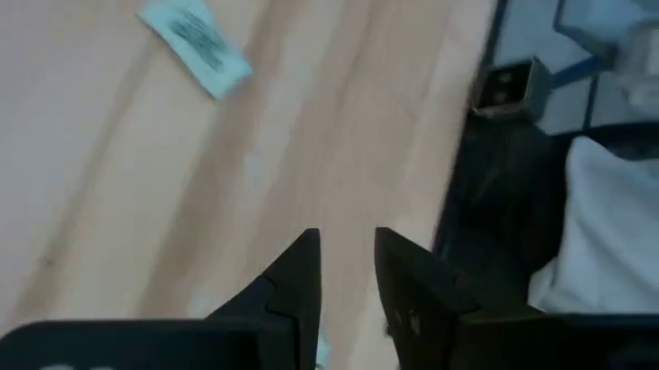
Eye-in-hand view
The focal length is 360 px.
Looking down the gripper's axis, how far ahead of the tips is the small packet at (176, 14)? [cm] Answer in a sentence. -> Counting only the direction the gripper points, the small packet at (176, 14) is ahead of the jaw tips by 10.4 cm.
Should the end effector go left or right so it's aligned with the small packet at (176, 14)? Answer in a sentence. -> With respect to the fingers, the small packet at (176, 14) is located on the left.
wrist cam says up or down from the gripper's centerline for the small packet at (176, 14)? Answer in a sentence. -> To be aimed dead at the small packet at (176, 14), I should move in my camera view up.
